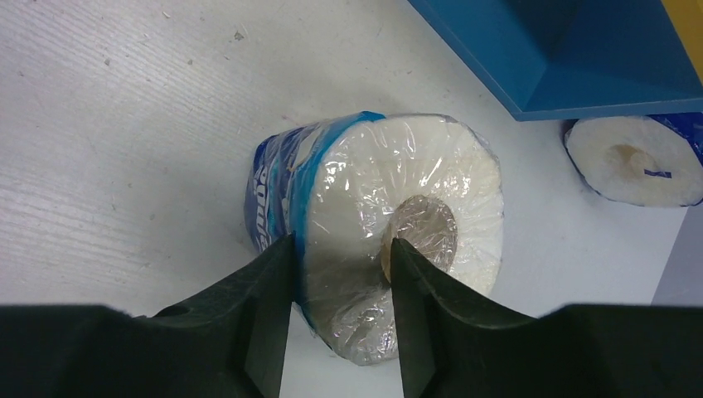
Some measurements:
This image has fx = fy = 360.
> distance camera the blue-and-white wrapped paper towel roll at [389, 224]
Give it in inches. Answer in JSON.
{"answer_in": 5}
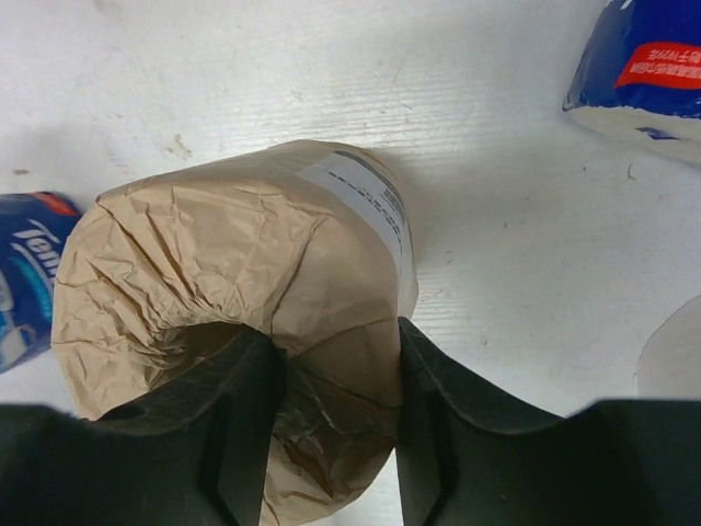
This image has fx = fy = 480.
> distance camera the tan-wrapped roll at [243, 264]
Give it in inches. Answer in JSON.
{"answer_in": 4}
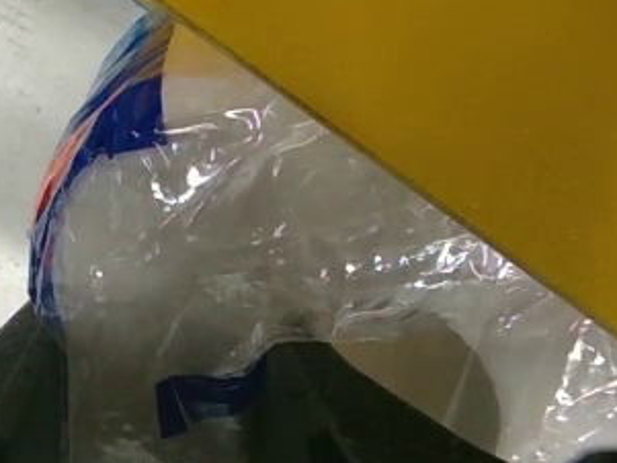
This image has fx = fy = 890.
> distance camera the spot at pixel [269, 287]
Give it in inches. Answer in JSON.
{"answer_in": 4}
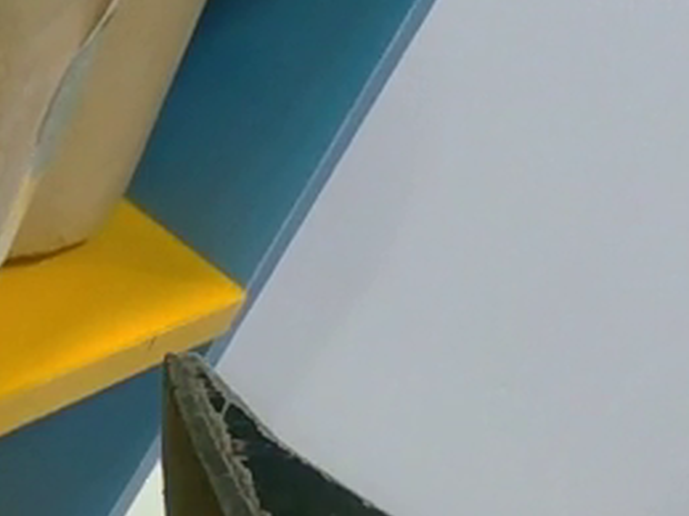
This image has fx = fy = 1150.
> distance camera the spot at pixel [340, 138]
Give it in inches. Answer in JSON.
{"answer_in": 11}
